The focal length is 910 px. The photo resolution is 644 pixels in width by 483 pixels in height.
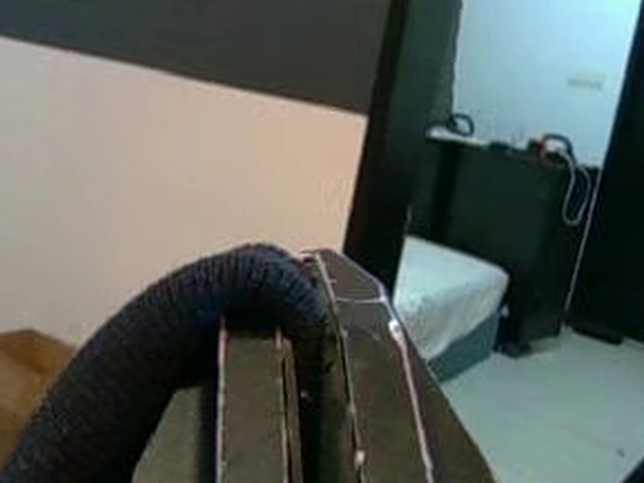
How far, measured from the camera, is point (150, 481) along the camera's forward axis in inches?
2.92

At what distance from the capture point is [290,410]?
0.255 ft

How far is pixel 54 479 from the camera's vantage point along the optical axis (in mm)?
85

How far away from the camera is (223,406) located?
0.251ft

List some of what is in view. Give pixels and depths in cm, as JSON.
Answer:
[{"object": "knit fabric", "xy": [103, 424], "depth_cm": 8.5}]

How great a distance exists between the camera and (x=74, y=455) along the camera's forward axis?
0.09m

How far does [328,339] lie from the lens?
0.09 m

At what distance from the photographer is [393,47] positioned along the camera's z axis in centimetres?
119.6

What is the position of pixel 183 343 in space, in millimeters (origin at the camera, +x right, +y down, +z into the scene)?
(-13, 10, 86)

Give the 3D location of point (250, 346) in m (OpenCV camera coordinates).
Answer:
(-0.007, 0.009, 0.083)

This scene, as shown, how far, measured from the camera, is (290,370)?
0.08 metres
